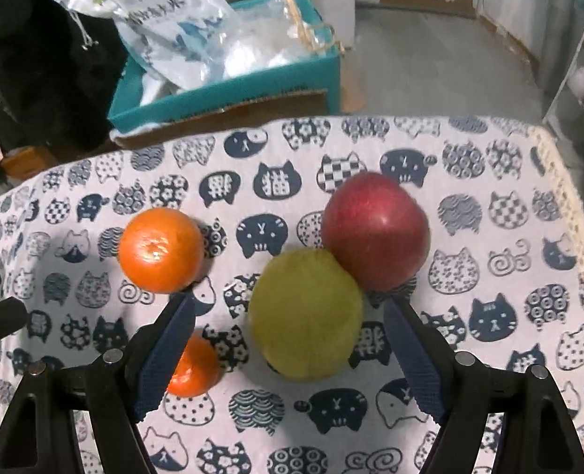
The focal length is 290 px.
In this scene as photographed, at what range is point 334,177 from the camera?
22.5 centimetres

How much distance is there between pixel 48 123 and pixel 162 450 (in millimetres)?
619

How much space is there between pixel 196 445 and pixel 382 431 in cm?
13.3

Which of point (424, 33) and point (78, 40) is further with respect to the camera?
point (424, 33)

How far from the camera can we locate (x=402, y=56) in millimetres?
866

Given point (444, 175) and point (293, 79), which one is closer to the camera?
point (444, 175)

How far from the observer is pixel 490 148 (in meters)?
0.201

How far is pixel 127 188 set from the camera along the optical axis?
25.2cm

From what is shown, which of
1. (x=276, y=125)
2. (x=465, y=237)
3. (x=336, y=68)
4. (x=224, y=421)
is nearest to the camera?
(x=224, y=421)

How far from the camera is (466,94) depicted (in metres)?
0.756

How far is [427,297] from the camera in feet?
0.629

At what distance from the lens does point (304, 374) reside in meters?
0.149

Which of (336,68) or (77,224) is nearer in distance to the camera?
(77,224)

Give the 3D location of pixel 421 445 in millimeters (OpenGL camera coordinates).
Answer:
(89, -144, -146)

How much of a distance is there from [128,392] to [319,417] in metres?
0.147

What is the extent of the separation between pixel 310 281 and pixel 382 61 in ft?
3.324

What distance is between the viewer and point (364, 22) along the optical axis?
100.3cm

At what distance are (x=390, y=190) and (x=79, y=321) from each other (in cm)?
27.8

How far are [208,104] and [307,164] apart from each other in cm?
21.9

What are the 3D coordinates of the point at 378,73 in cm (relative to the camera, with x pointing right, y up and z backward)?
(29.4, 54.4, -83.0)

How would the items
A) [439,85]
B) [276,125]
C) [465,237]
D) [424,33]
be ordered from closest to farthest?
[465,237] < [276,125] < [439,85] < [424,33]

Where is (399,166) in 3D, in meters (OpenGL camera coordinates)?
(0.086, 0.055, -0.215)

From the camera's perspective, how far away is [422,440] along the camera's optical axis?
0.147m
